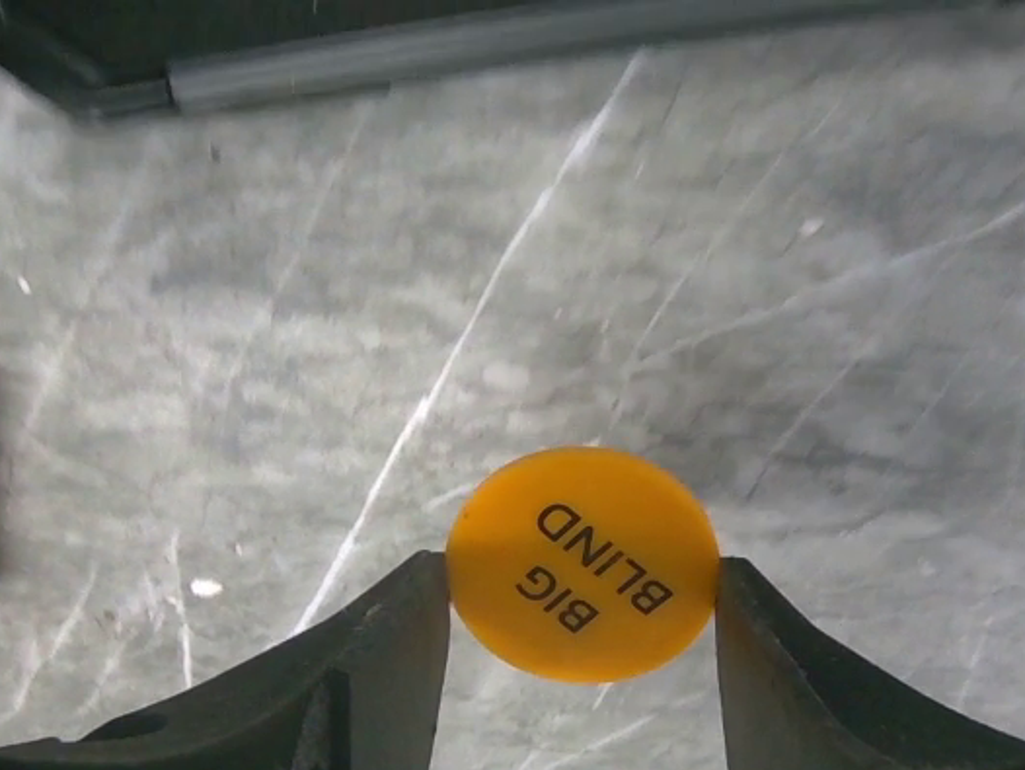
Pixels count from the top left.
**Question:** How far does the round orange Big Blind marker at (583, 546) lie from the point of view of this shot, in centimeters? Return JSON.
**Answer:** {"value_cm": 14.2}

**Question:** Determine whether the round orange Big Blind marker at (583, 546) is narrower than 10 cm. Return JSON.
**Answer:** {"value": true}

